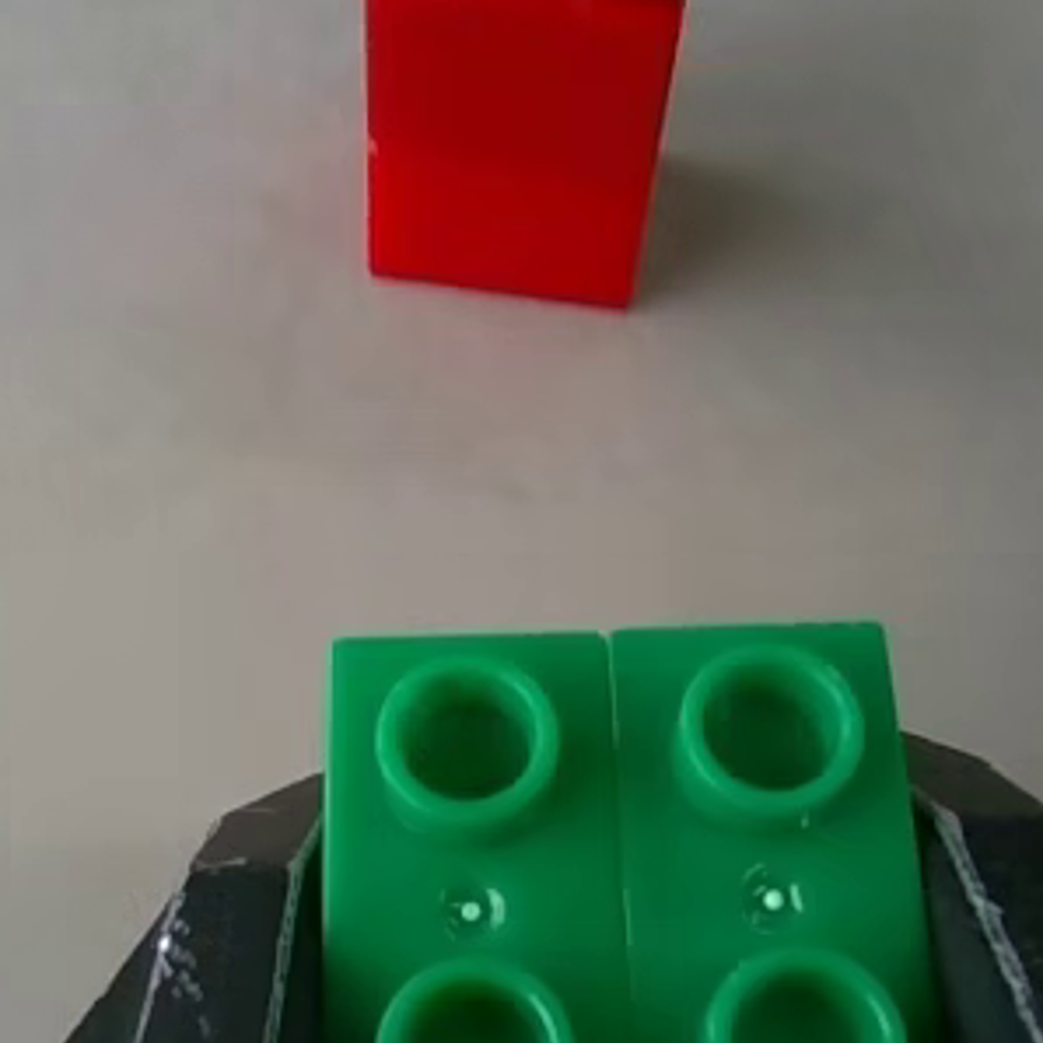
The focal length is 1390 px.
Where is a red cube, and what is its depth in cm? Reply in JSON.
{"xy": [526, 78], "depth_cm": 13.9}
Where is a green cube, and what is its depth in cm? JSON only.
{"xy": [635, 925], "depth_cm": 7.6}
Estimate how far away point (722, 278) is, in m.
0.159
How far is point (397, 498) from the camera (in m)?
0.143
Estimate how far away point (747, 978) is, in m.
0.073
